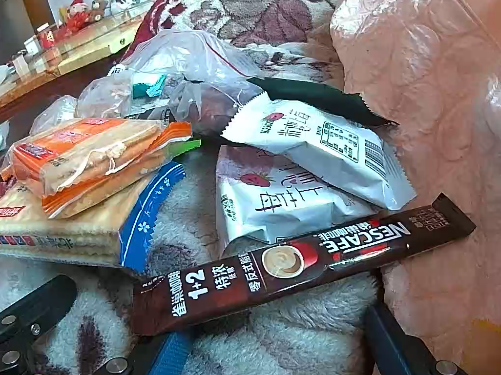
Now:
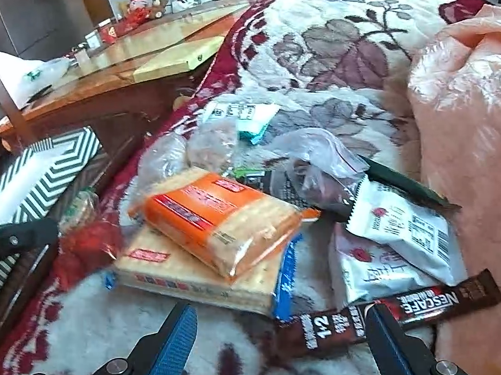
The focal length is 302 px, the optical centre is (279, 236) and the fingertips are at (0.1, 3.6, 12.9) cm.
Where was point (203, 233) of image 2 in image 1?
[39, 162]
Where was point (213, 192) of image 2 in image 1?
[76, 130]
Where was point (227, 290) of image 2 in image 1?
[68, 236]
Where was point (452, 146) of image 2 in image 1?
[379, 59]
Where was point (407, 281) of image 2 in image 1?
[325, 208]
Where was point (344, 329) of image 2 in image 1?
[227, 284]
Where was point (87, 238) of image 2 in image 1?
out of view
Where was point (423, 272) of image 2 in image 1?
[348, 194]
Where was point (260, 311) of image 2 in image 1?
[112, 264]
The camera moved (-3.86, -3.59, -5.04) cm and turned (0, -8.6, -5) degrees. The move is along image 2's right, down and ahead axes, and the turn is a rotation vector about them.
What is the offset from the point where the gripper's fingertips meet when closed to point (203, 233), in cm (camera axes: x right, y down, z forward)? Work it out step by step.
Same point in image 1: (39, 162)
Lens distortion: too large to triangulate
Depth by eye ~ 15.6 cm
Right of the camera ~ -4.1 cm
Down from the camera ~ -0.2 cm
Offset = (right, down, depth) - fingertips = (-4.1, -0.2, 15.6) - (0.1, 3.6, 12.9) = (-4.2, -3.8, 2.7) cm
Between the fingers? no
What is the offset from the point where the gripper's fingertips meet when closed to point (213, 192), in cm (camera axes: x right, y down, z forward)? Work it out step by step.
Same point in image 1: (76, 130)
Lens distortion: too large to triangulate
Depth by eye ~ 18.9 cm
Right of the camera ~ -4.3 cm
Down from the camera ~ -2.8 cm
Offset = (right, down, depth) - fingertips = (-4.3, -2.8, 18.9) - (0.1, 3.6, 12.9) = (-4.4, -6.4, 6.0) cm
Between the fingers? no
